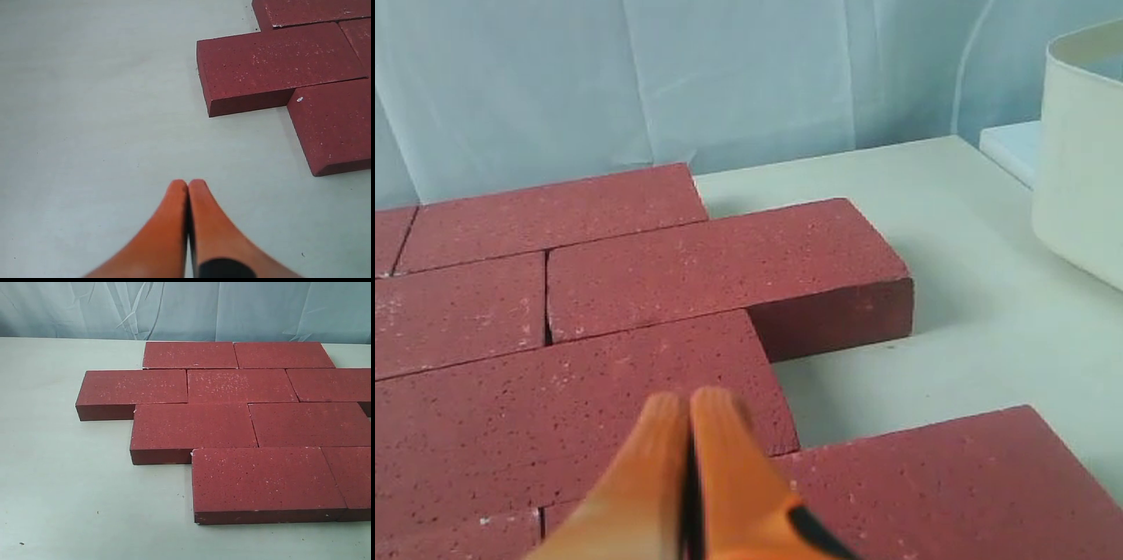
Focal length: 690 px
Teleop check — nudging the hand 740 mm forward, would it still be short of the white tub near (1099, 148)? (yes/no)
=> no
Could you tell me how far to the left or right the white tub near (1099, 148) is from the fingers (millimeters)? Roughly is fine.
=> right: 255 mm
